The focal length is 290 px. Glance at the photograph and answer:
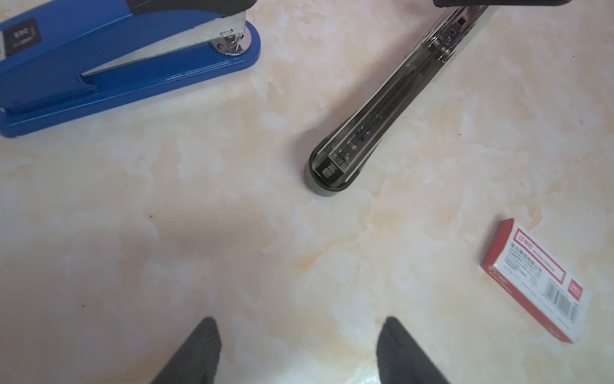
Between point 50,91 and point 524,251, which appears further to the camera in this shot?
point 524,251

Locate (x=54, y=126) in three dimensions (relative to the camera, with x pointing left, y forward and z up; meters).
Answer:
(0.139, 0.152, 0.034)

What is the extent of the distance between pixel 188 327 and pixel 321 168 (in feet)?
0.34

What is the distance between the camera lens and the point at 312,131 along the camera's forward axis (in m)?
0.19

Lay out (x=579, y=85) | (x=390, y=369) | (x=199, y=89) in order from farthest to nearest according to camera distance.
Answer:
(x=579, y=85) → (x=199, y=89) → (x=390, y=369)

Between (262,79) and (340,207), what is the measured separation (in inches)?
3.78

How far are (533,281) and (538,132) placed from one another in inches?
4.87

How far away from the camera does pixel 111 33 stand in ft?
0.41

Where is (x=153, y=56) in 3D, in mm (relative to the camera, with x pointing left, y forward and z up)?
(92, 164, 76)

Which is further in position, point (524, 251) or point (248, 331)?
point (524, 251)

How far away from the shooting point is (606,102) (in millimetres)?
283

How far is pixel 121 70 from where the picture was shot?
0.16m

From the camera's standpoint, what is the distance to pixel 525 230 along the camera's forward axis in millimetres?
208

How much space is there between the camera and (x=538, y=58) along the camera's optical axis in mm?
273

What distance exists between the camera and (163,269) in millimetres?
150

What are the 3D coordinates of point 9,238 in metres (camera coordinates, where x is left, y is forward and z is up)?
(0.144, 0.136, -0.021)

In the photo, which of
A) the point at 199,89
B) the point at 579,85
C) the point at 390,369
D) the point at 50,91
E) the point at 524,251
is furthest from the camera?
the point at 579,85

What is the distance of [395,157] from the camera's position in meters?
0.20

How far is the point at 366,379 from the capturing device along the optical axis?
165 millimetres

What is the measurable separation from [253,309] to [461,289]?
135 mm

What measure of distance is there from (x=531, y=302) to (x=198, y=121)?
23.9cm

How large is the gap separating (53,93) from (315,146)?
146 millimetres

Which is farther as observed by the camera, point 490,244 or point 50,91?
point 490,244
